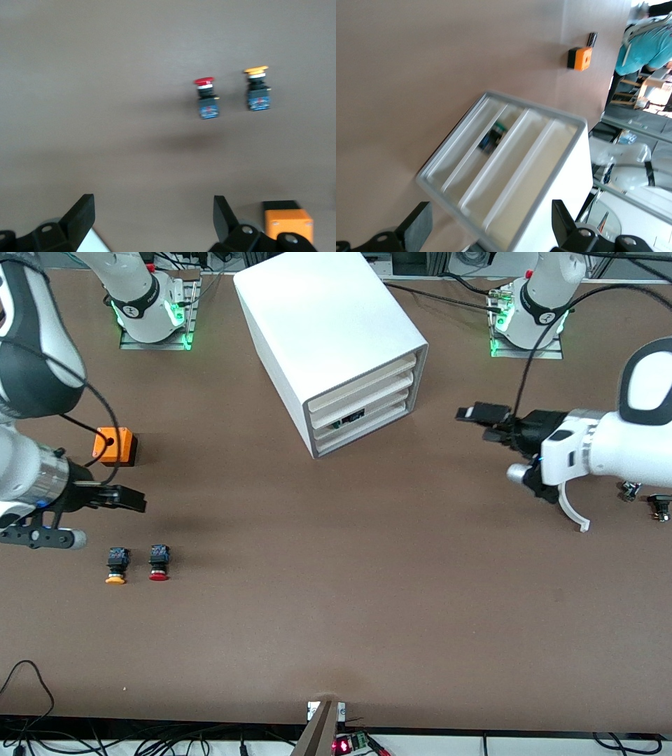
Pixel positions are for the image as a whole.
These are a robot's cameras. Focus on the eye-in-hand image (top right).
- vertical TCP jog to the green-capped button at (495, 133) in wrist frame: 21 millimetres up.
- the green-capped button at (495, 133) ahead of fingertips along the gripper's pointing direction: 316 millimetres.
